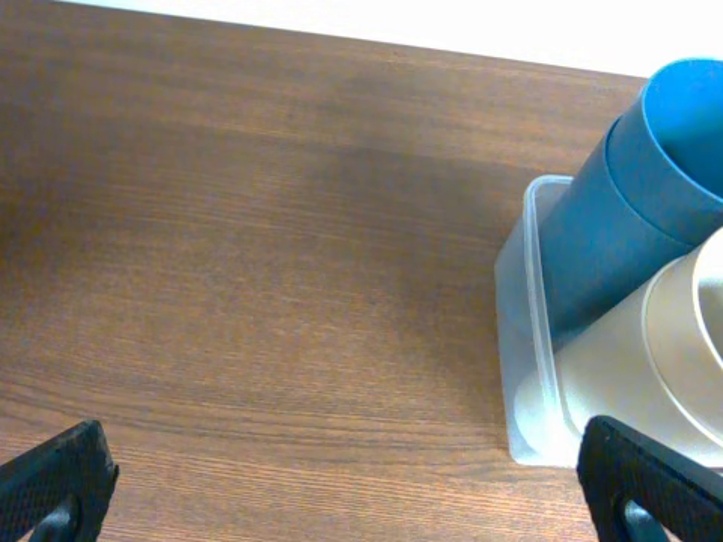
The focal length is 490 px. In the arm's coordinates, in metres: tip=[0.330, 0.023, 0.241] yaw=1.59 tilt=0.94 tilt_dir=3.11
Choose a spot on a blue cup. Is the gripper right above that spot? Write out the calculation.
Blue cup: at (719, 148)
Going straight down, the gripper lands at: (323, 502)
Error right in the image: about 0.207 m
Error up in the image: about 0.168 m
Image right, in the arm's axes = (cos(yaw), sin(yaw)) = (cos(1.59), sin(1.59)) = (-0.019, 1.000)
Image up, in the arm's axes = (-sin(yaw), cos(yaw)) = (-1.000, -0.019)
Move = error right * image right + error up * image up = 0.207 * (-0.019, 1.000) + 0.168 * (-1.000, -0.019) = (-0.172, 0.204) m
Target = tip + move = (0.330, 0.023) + (-0.172, 0.204) = (0.158, 0.227) m
Length of the move = sqrt((-0.172)^2 + 0.204^2) = 0.267 m
Lined up (within 0.02 m)? 0.267 >= 0.02, so no
